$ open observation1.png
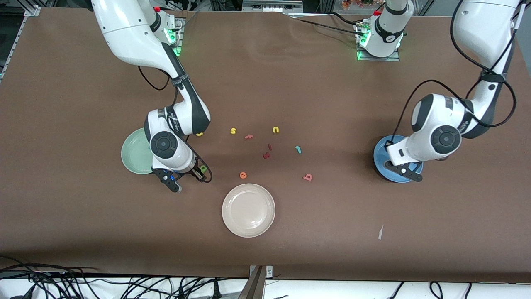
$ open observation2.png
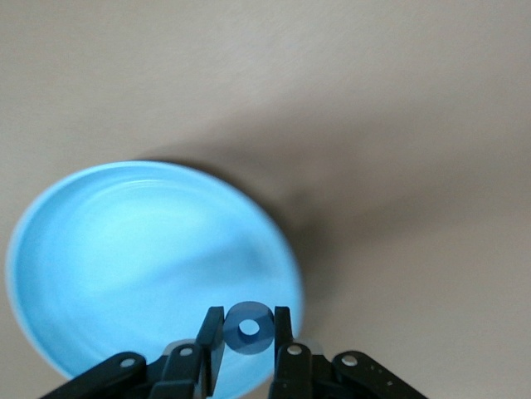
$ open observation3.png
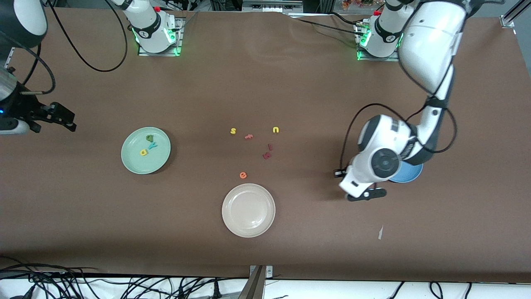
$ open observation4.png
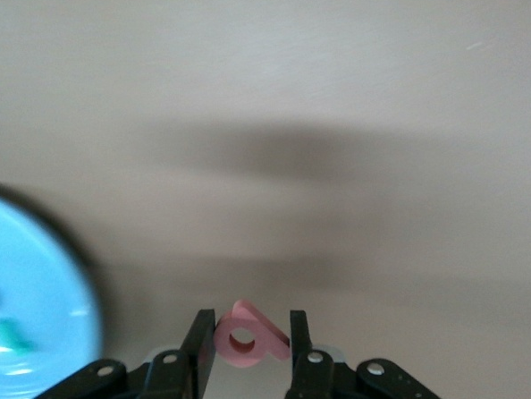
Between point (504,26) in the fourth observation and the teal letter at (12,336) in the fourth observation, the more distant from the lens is the teal letter at (12,336) in the fourth observation.
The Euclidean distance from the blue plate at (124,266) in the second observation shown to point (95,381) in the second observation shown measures 5.6 inches.
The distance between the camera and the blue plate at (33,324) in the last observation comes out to 10.3 inches.
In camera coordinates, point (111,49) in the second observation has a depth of 7.6 inches.
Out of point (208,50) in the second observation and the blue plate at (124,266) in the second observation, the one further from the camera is the blue plate at (124,266) in the second observation.
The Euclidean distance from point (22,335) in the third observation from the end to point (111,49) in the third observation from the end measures 9.2 inches.
